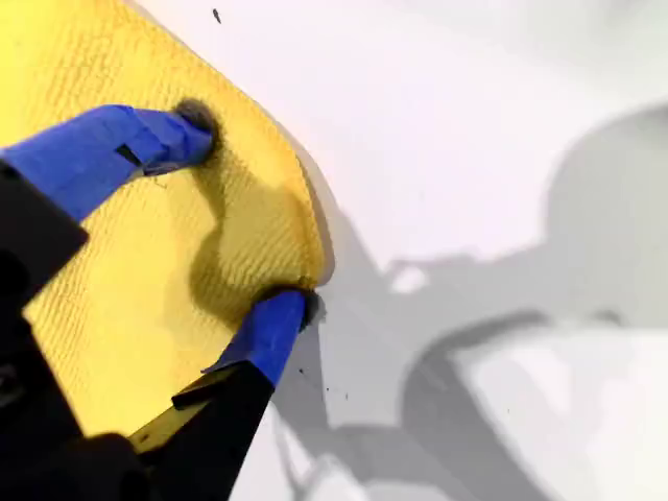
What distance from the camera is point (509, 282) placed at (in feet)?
0.336

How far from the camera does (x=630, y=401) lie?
10.1cm

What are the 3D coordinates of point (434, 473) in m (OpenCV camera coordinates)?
(0.028, 0.063, 0.134)

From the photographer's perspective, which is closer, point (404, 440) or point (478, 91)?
point (478, 91)

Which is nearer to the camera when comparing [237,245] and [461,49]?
[461,49]

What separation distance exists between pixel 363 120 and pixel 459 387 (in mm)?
70

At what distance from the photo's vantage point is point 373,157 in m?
0.105

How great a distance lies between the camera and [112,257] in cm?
15.1

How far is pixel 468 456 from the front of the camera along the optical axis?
12.6 centimetres

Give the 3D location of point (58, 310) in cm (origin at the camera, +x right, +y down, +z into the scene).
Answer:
(-9.9, 2.2, 16.9)

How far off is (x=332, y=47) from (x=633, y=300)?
79mm

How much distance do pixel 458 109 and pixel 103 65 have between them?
0.301 feet

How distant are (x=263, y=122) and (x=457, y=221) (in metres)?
0.051

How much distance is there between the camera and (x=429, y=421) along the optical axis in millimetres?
128

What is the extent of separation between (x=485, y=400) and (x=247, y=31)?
4.10 inches

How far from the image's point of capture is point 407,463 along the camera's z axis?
13.8 cm

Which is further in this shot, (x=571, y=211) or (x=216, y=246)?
(x=216, y=246)

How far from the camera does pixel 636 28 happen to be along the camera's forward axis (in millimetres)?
76

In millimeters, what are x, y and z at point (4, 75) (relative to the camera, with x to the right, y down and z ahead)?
(-97, -51, 137)

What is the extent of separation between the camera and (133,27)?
4.60 inches

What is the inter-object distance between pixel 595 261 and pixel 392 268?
1.68 inches
